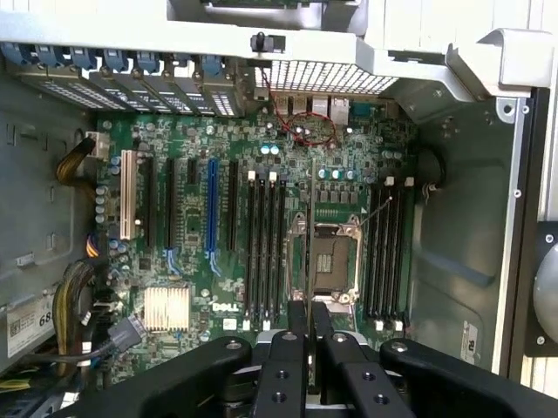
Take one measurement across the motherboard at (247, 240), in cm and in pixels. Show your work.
Real size ≈ 31.5 cm
Edge pixels: (104, 247), (411, 234)
Size in pixels = √((411 − 104)² + (247 − 234)²) = 307 px
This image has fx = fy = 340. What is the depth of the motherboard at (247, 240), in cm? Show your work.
Depth = focal length × real size ÷ size in pixels = 340 × 31.5 ÷ 307 = 34.9 cm
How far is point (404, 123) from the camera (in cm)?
35.3
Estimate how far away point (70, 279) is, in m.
0.267
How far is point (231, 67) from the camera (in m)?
0.224
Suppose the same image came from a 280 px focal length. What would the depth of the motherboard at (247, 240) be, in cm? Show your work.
Depth = focal length × real size ÷ size in pixels = 280 × 31.5 ÷ 307 = 28.7 cm
